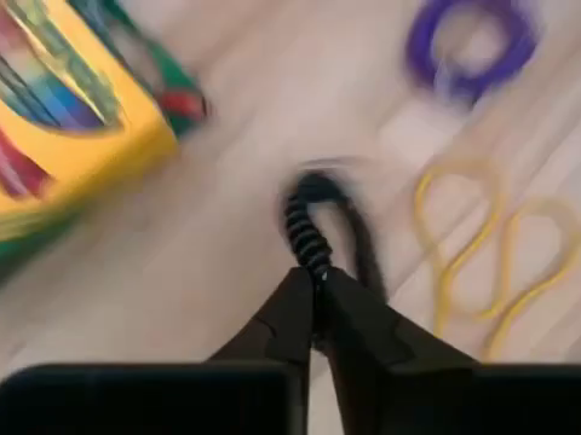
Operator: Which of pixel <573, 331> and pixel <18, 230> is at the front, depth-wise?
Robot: pixel <18, 230>
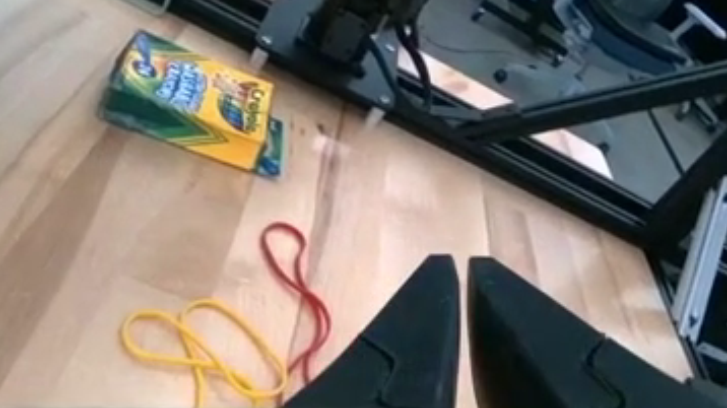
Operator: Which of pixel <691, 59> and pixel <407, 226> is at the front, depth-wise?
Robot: pixel <407, 226>
